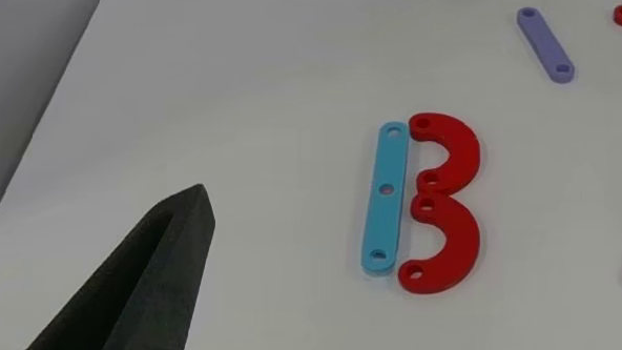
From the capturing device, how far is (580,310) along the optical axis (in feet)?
1.15

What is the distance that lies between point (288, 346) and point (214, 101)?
21.3cm

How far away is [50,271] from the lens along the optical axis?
444mm

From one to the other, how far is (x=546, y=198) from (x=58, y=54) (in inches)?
17.18

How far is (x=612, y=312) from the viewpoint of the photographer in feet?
1.13

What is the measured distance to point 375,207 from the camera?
410mm

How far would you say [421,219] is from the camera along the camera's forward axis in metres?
0.41

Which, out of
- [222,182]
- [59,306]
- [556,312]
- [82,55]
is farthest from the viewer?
[82,55]

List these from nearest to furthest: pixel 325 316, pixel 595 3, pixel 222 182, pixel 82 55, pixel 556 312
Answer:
1. pixel 556 312
2. pixel 325 316
3. pixel 222 182
4. pixel 595 3
5. pixel 82 55

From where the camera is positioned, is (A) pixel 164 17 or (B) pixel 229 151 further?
(A) pixel 164 17

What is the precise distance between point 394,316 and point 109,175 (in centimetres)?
22.9

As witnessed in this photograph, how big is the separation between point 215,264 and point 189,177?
76 millimetres

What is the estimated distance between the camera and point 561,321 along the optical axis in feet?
1.14

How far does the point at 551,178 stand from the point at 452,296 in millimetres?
106

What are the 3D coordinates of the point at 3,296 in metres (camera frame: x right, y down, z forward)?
(-0.181, 0.074, 0.438)

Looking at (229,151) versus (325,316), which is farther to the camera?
(229,151)

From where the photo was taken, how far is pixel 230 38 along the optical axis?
22.28 inches

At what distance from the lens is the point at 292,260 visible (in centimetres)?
41.1

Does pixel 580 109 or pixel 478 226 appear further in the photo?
pixel 580 109

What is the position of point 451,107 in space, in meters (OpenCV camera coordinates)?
(0.099, -0.047, 0.469)

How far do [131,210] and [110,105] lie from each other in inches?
4.35

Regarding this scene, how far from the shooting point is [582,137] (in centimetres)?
42.9

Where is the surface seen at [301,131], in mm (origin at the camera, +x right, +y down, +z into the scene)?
(-4, -29, 481)
